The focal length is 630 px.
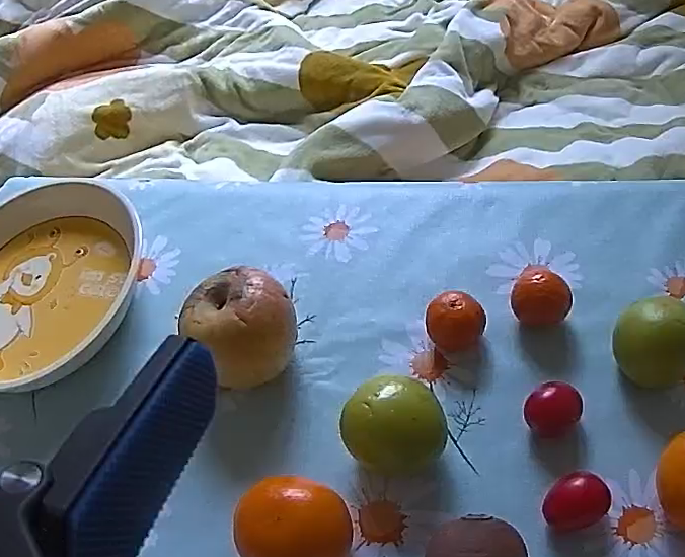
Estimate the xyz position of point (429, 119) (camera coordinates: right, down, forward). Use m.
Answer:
(0.102, -0.189, 0.721)

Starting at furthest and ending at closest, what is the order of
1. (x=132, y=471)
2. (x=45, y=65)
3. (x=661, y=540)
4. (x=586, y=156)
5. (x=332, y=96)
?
(x=45, y=65), (x=332, y=96), (x=586, y=156), (x=661, y=540), (x=132, y=471)

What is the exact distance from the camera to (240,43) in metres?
0.973

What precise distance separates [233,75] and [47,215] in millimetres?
474

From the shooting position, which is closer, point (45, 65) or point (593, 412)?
point (593, 412)

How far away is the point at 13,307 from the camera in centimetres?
45.0

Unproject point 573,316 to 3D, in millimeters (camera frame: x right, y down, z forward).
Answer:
(146, 27, 381)

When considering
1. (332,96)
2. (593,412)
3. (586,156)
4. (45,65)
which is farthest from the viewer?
(45,65)

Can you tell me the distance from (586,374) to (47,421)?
0.355 m

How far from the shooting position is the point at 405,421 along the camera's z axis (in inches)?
12.08

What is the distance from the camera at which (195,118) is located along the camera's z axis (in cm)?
87.7

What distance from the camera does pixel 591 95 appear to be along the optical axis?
817 mm

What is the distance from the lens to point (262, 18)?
991 mm

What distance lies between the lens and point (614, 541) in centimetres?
28.7

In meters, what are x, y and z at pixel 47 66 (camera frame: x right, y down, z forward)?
(-0.526, -0.330, 0.945)

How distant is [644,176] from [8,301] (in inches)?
25.22

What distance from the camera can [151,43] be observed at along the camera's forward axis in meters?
1.009

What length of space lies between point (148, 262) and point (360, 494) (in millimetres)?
245

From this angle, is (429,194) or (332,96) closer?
(429,194)

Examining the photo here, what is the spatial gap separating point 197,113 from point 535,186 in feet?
1.901

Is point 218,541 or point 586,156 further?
point 586,156

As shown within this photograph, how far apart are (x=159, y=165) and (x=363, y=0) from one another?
53.9 cm

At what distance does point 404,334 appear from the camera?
396 mm
